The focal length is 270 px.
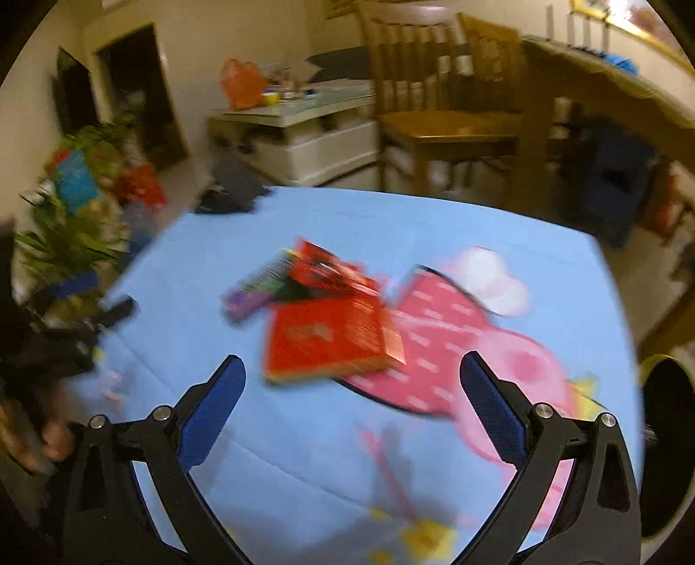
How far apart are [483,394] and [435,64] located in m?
1.157

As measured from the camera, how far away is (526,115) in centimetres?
48.2

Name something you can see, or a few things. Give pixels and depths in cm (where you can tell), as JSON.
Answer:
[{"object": "red box", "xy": [326, 337], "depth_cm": 17.6}, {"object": "dark bin", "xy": [664, 443]}, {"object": "tube", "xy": [256, 291], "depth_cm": 21.5}]

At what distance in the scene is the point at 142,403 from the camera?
16.2 cm

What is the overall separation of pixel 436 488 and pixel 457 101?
1.211m

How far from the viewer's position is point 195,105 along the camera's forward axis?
217.0cm

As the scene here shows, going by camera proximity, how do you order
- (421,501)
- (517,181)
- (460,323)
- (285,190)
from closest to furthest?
(421,501), (460,323), (285,190), (517,181)

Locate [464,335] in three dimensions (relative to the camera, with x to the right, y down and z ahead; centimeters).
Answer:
(8.2, 4.0, 18.0)

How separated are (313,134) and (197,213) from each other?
1.009m

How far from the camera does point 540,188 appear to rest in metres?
0.587

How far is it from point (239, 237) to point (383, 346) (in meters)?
0.231

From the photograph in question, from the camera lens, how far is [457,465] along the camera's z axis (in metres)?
0.120

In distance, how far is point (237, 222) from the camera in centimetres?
33.3

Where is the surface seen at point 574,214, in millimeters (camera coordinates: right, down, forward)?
(1091, -320, 942)

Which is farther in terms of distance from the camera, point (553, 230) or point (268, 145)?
point (268, 145)

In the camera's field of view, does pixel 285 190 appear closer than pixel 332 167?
Yes

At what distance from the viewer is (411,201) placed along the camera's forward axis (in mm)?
307

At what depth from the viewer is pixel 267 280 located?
0.222 meters
